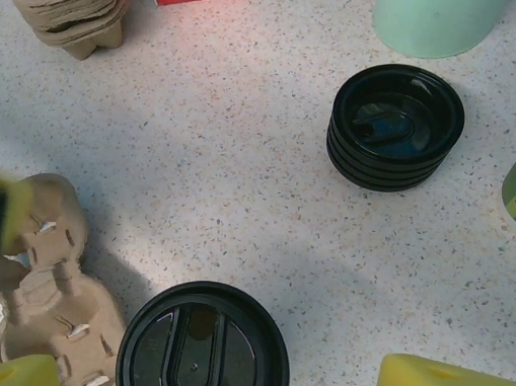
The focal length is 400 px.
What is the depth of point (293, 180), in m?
0.344
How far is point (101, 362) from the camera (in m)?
0.320
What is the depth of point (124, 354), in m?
0.203
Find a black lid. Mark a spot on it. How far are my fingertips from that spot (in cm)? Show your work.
Where the fingertips would meet: at (217, 374), depth ≈ 9.3 cm
Black lid: at (204, 360), depth ≈ 19.1 cm
Forward = object depth - fingertip depth = 19.1 - 9.3 = 9.8 cm
Right of the fingertips ≈ -0.5 cm
Down from the fingertips ≈ 2.9 cm
Total distance = √(forward² + right² + down²) = √(9.8² + (-0.5)² + 2.9²) = 10.2 cm
